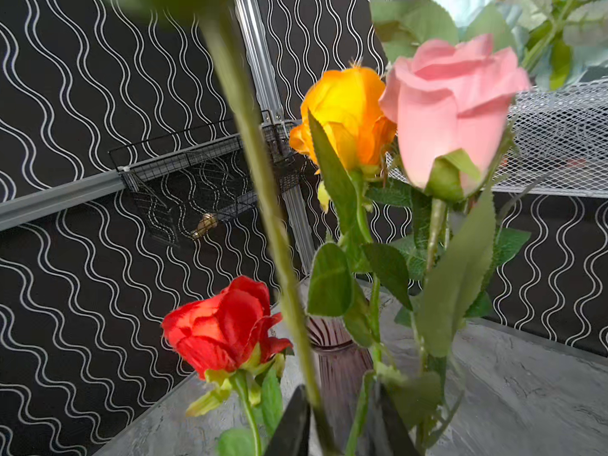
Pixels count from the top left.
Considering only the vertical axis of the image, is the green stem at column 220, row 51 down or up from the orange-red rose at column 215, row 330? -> Up.
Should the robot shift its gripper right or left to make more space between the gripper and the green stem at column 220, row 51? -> Right.
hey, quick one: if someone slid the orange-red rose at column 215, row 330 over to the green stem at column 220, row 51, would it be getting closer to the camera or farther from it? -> Closer.
